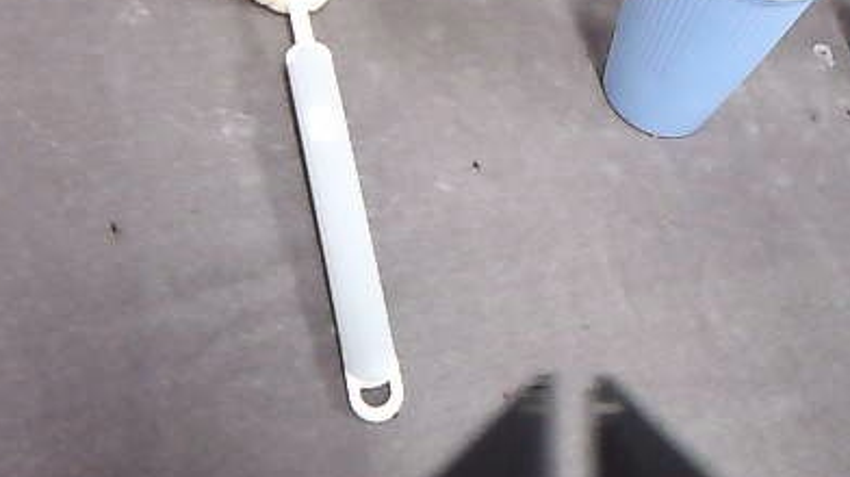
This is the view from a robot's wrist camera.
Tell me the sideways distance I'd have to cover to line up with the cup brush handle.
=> Centering the tool tip on the cup brush handle calls for a sideways translation of 8.4 cm to the left.
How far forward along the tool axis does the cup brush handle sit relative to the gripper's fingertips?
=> The remaining forward travel before the fingers are even with the cup brush handle is 22.5 cm.
